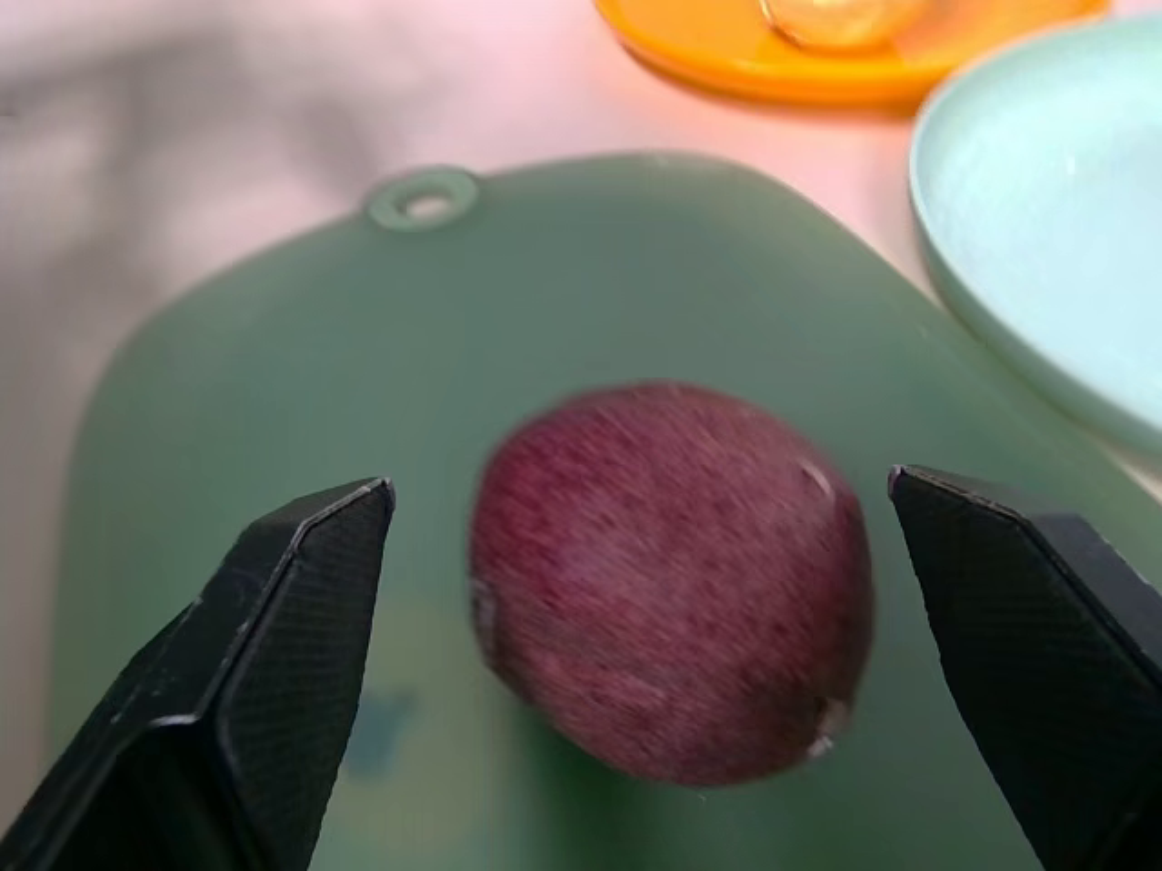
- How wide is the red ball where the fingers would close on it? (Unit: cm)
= 5.3
